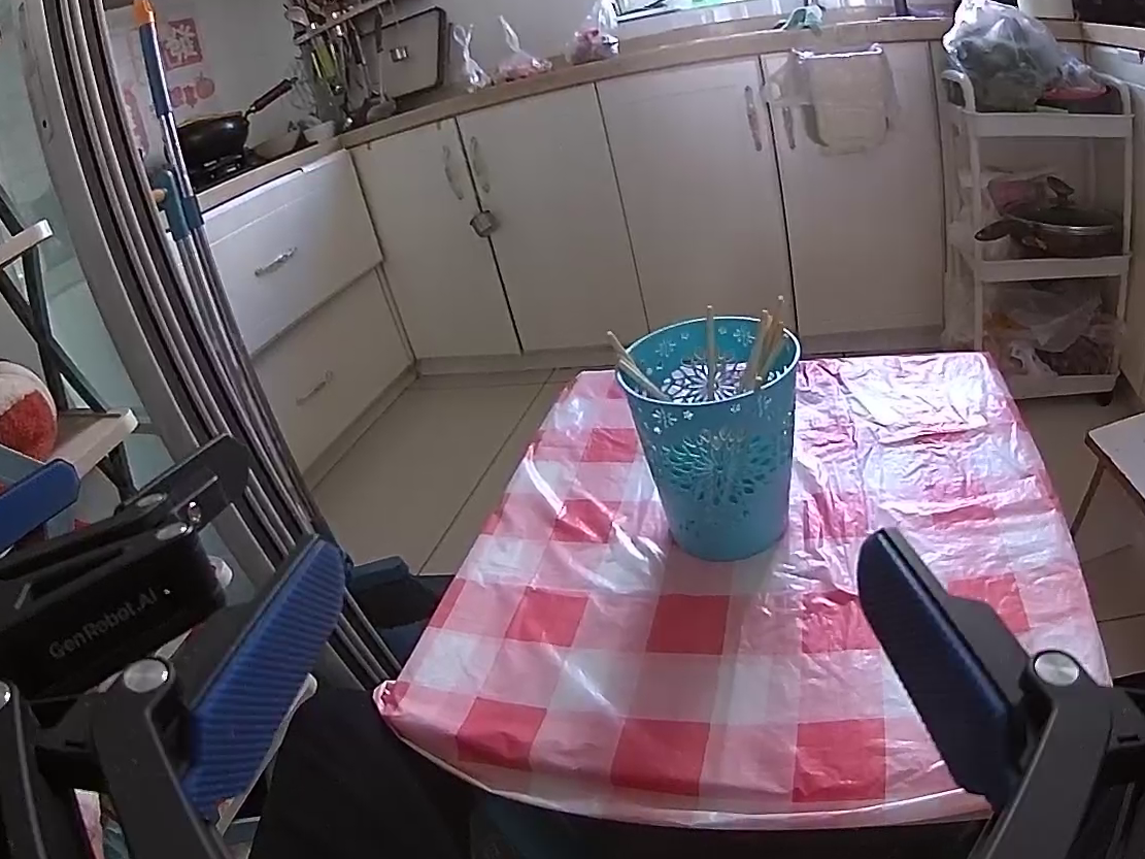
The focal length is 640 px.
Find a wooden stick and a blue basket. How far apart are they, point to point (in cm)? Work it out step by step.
Wooden stick: at (628, 364), depth ~ 46.9 cm
Blue basket: at (718, 457), depth ~ 42.0 cm
Offset in the image plane ~ 8.6 cm
Depth offset = 46.9 - 42.0 = 4.9 cm
Total distance = sqrt(offset in the image plane**2 + depth offset**2) = sqrt(8.6**2 + 4.9**2) = 9.9 cm
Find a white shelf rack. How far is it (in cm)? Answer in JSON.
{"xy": [965, 127], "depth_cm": 94.2}
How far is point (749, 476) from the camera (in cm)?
43.1
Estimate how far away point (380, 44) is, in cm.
180.3
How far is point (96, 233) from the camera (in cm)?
40.5
